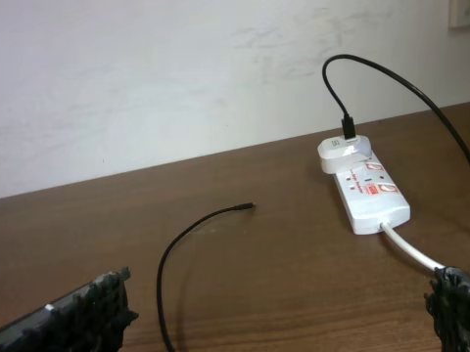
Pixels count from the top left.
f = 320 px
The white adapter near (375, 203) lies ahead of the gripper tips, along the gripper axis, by 23.2 cm.
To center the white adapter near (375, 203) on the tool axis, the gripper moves 10.2 cm to the right and 10.1 cm down.
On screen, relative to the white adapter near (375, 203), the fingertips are lower.
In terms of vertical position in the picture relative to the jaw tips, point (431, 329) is further down.
